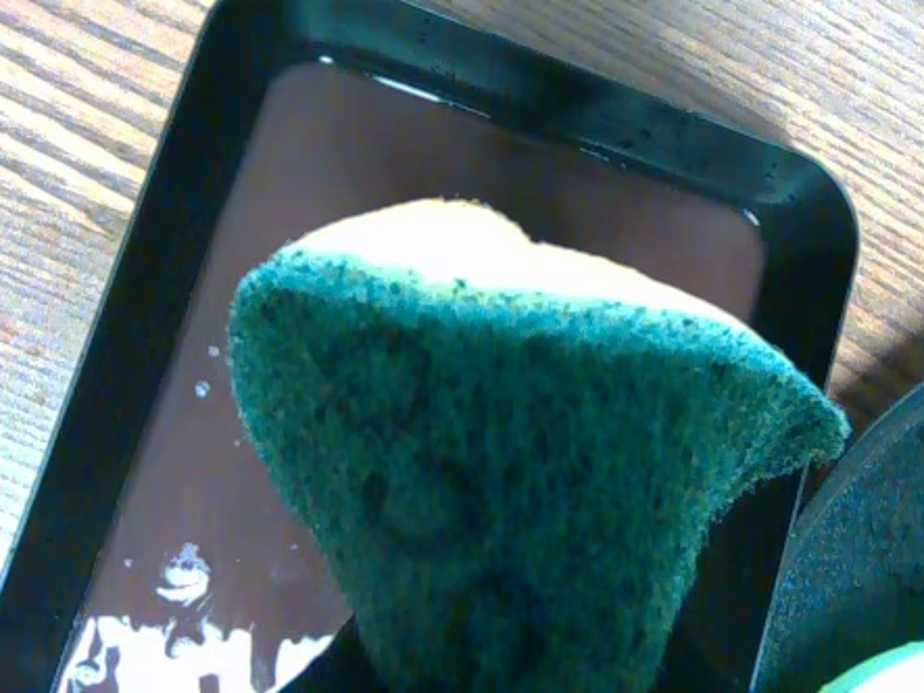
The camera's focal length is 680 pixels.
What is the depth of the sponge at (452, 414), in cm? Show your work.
Physical span ≈ 5.0 cm
Edges: (267, 264), (681, 599)
Apparent span = sqrt((681 - 267)^2 + (599 - 264)^2) = 533 px
Distance = focal length * physical span / apparent span = 680 * 5.0 / 533 = 6.4 cm
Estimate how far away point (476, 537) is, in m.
0.062
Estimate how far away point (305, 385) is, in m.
0.061
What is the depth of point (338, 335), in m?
0.058
